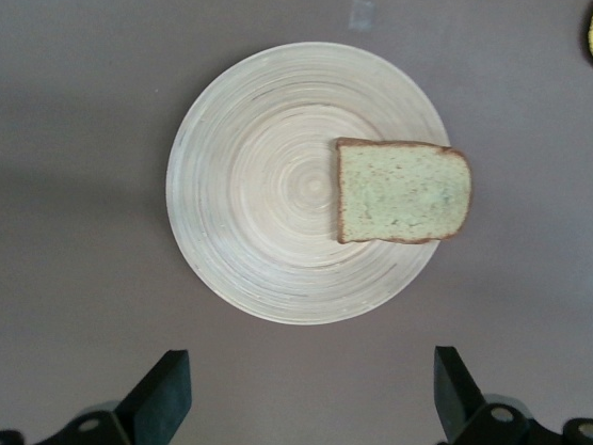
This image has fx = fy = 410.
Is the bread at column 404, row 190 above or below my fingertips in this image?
Above.
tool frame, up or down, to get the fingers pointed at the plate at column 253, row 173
Up.
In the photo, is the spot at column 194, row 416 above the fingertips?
No.
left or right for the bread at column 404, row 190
Right.
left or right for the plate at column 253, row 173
Left.
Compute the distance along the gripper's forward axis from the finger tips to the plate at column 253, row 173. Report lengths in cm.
28cm.
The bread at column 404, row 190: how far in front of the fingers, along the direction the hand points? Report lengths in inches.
11in.
